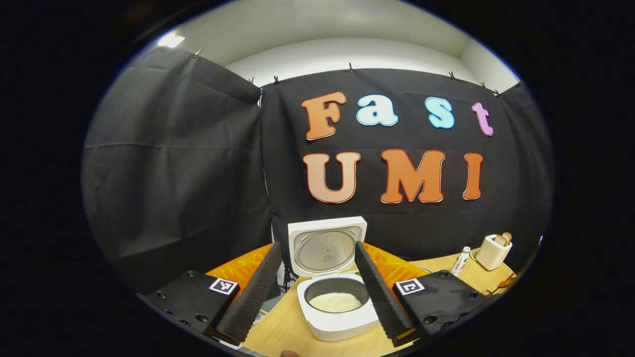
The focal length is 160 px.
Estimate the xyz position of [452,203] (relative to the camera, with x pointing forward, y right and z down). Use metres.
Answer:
(0.602, 0.713, 0.153)

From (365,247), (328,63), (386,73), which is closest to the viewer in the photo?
(365,247)

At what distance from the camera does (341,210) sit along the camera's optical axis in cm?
81.8

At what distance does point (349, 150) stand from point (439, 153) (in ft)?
1.561

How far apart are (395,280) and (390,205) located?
0.733 m

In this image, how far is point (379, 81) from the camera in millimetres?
707

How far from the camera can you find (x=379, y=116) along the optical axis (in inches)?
28.33

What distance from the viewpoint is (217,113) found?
61.6 centimetres

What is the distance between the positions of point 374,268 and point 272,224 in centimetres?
103.4

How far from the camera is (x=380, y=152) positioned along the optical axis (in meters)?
0.734

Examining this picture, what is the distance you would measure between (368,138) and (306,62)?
2.829ft

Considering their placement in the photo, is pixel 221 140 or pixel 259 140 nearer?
pixel 221 140

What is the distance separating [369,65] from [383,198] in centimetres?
99.0

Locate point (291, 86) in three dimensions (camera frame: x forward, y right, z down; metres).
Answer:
(0.907, -0.180, -0.712)

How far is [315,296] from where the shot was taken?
407mm

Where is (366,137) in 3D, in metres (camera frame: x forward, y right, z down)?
(0.759, 0.248, -0.238)

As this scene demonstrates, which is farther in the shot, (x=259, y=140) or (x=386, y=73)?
(x=259, y=140)

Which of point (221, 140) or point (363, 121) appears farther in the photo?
point (363, 121)

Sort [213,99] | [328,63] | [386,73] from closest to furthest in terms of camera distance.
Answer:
[213,99]
[386,73]
[328,63]

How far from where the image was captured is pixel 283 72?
3.124 feet

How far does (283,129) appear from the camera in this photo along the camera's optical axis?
0.958 metres

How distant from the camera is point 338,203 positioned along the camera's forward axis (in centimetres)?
82.3

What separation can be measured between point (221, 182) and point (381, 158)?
2.542 ft
